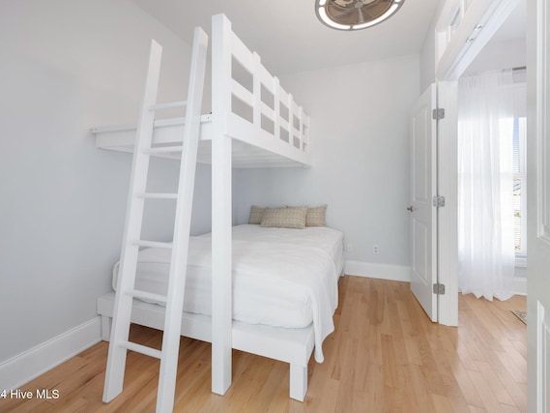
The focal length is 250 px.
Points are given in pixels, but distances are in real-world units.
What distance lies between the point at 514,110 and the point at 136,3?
3.67m

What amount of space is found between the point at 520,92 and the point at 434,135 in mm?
1332

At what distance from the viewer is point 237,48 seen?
142 cm

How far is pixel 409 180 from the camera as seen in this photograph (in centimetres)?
287

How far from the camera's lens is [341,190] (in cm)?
323

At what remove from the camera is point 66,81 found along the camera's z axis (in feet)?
5.36

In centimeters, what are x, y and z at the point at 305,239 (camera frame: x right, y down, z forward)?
(30, 32, 238)

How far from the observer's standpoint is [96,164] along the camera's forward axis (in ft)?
5.96

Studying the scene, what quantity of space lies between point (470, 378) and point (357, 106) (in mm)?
2860

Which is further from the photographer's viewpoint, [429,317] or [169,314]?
[429,317]

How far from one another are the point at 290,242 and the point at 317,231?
0.65 metres

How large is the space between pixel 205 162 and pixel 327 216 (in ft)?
5.54

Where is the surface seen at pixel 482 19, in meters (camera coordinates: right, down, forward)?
(1.11, -1.00, 1.30)

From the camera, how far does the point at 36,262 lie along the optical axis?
4.97 feet

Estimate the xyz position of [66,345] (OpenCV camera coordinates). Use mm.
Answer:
(-1346, 898, 1633)

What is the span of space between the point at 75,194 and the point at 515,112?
3.90 metres

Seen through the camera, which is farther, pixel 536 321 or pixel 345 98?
pixel 345 98

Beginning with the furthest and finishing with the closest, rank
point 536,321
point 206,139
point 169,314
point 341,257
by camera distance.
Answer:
point 341,257 > point 206,139 > point 169,314 > point 536,321

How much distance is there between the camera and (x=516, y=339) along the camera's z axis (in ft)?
5.71

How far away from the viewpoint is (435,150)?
1989 millimetres

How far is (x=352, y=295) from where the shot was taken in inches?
101

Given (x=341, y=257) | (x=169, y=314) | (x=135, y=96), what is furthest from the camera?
(x=341, y=257)
